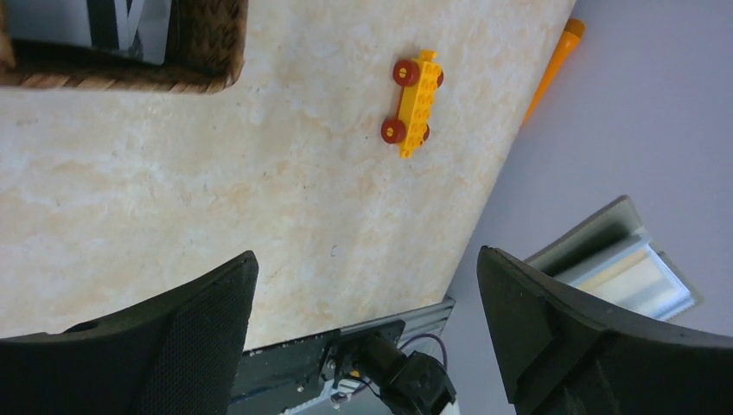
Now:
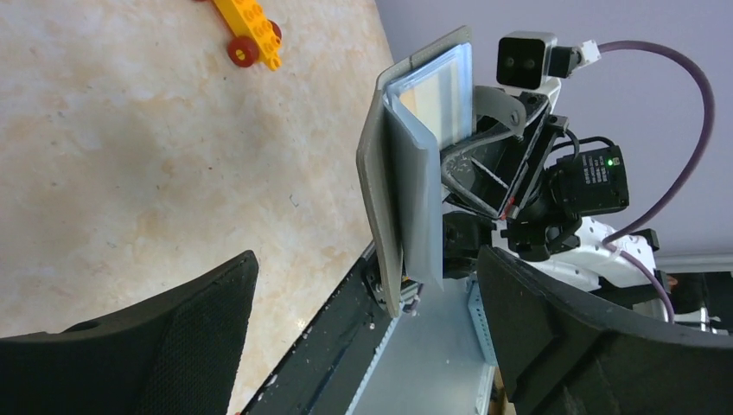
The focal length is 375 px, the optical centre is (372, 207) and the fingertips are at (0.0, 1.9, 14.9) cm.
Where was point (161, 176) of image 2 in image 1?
[272, 169]
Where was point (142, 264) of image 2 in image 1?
[208, 215]
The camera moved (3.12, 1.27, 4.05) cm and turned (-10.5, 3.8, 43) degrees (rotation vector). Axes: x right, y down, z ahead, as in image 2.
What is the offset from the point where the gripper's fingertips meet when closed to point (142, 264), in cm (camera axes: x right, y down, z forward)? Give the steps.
In image 1: (208, 215)
Lens distortion: small
Corrected for the turn = (208, 215) rotated by (10.5, -3.8, -43) degrees = (209, 272)
Shift in x = 209 - 142 = 67 px
Pixels from centre = 209 - 372 = -163 px
Depth = (focal length * move right - pixels from centre * move ahead) / shift = (375 * 3.12 - (-163) * 4.05) / 67 = (1170 - (-660.15)) / 67 = 1830.15 / 67 = 27.3 cm
Right of the camera ≈ -17.0 cm
Down from the camera ≈ 4.2 cm
From the fingertips = (right, down, depth) - fingertips = (-17.0, 4.2, 27.3) - (0.0, 1.9, 14.9) = (-17.0, 2.3, 12.4) cm
Between the fingers? no
